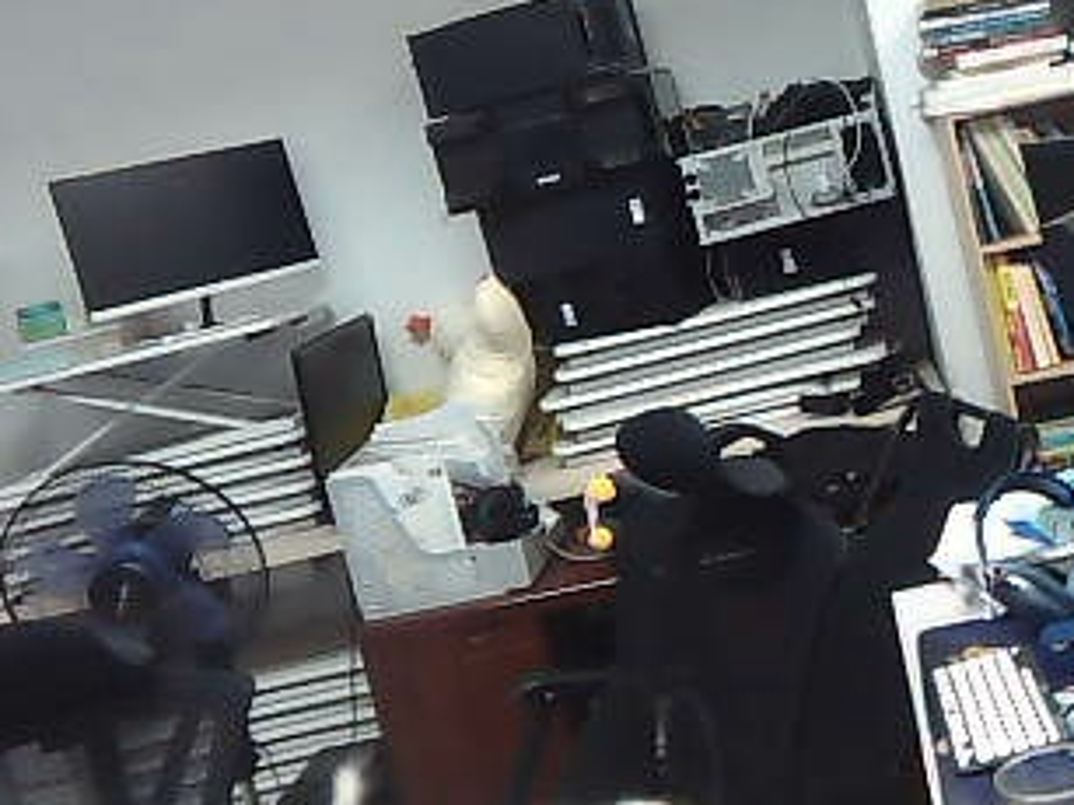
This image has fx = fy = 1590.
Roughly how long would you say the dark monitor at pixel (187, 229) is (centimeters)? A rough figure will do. 52 centimeters
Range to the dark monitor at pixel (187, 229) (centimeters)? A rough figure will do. 367 centimeters
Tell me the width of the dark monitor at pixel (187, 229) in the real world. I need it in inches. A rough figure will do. 13 inches
